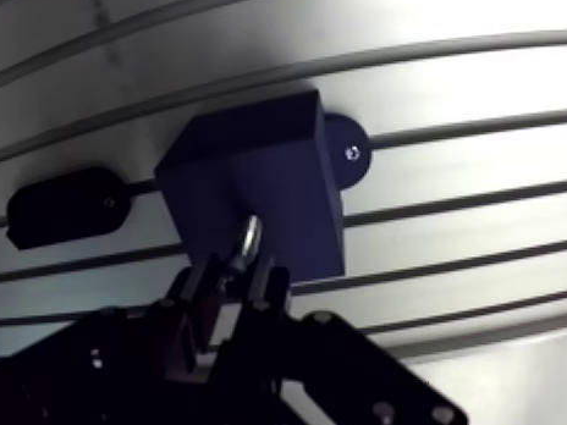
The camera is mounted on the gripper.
front-most of the surface at x=391, y=203, the surface at x=175, y=203:
surface at x=175, y=203
the surface at x=115, y=31 depth (from camera) (centimetres):
24.5
more distant: the surface at x=510, y=308 or the surface at x=242, y=203:
surface at x=510, y=308
farther from lens, the surface at x=11, y=252 or the surface at x=37, y=88:
surface at x=11, y=252
